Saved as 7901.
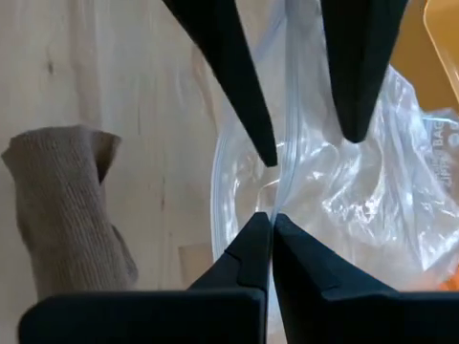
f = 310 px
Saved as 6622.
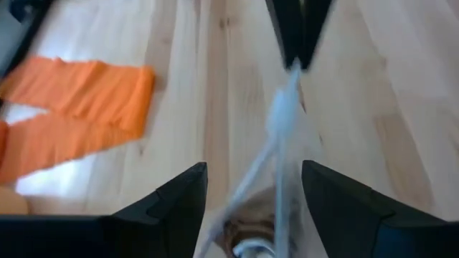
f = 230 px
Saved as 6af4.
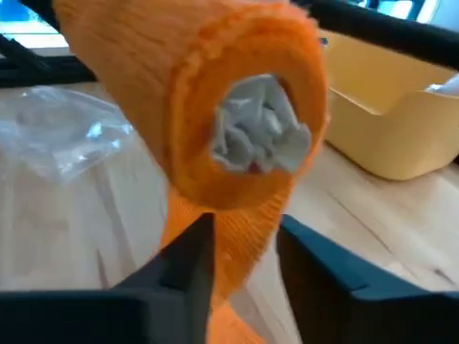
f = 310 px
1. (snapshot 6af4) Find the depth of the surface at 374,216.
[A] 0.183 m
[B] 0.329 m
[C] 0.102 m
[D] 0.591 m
[B] 0.329 m
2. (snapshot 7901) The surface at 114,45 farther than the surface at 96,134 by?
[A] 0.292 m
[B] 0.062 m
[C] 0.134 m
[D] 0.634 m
[B] 0.062 m
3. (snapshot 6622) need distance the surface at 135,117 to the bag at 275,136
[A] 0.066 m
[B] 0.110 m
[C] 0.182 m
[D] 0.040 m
[C] 0.182 m
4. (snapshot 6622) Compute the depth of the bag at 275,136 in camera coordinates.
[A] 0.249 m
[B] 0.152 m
[A] 0.249 m
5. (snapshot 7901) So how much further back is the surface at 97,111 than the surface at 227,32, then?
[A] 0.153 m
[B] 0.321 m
[A] 0.153 m
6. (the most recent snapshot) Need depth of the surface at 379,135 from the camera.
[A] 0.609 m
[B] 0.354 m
[B] 0.354 m
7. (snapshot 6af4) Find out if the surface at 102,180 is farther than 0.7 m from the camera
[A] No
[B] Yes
[A] No
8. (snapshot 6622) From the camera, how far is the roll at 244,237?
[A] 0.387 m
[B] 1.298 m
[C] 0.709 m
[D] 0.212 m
[D] 0.212 m
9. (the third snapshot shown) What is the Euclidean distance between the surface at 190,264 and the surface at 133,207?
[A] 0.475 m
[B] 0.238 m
[B] 0.238 m
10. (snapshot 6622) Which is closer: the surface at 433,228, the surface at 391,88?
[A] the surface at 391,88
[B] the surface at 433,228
[B] the surface at 433,228
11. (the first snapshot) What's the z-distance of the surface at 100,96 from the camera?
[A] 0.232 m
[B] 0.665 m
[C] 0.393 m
[A] 0.232 m
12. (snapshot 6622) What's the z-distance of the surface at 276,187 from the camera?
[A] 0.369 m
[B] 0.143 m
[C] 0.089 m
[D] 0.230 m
[D] 0.230 m
